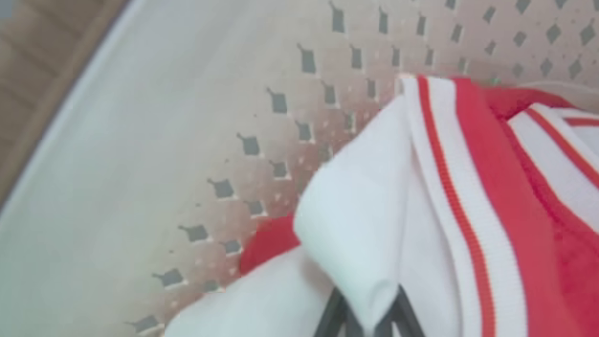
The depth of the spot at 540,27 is 0.149 meters.
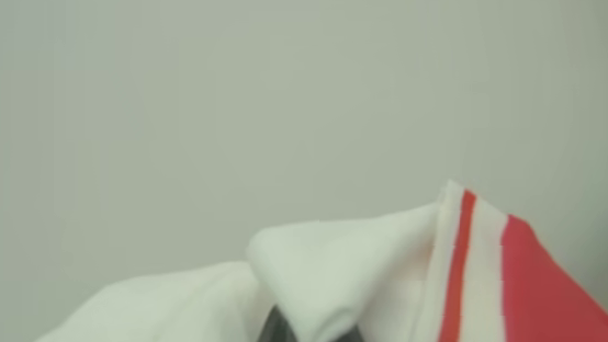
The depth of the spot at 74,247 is 0.484 meters.
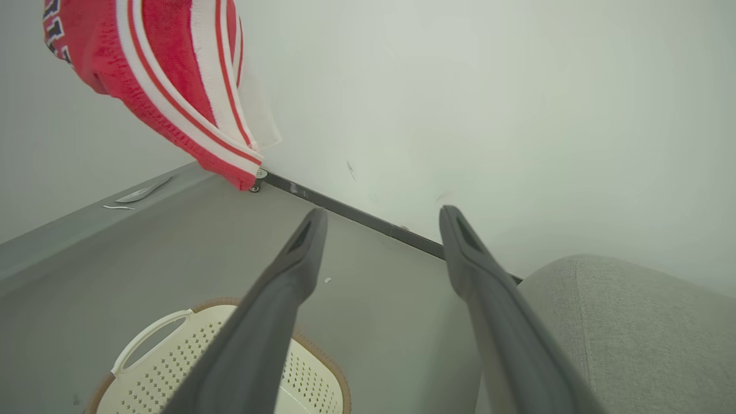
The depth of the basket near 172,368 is 0.429 meters.
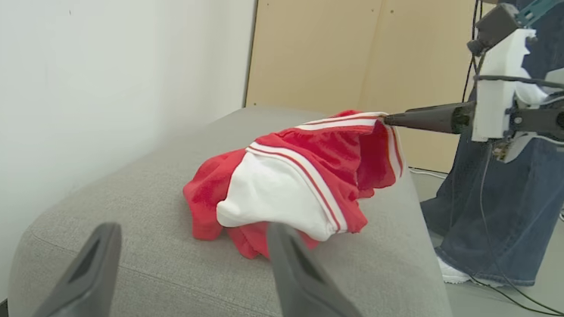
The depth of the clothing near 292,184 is 0.396 meters.
